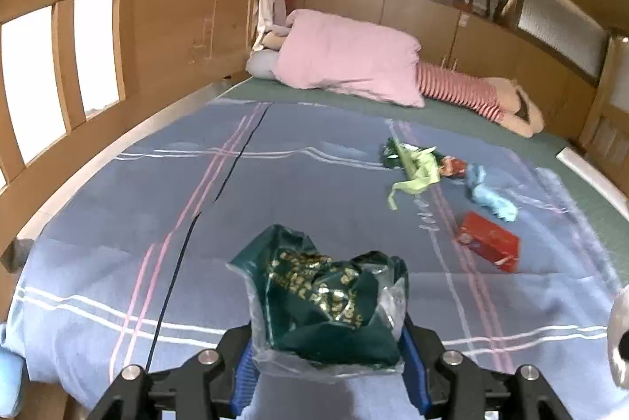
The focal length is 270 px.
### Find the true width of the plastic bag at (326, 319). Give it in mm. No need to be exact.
about 55 mm

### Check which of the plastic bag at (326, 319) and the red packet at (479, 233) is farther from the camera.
the red packet

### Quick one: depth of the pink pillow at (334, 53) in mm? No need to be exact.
about 734 mm

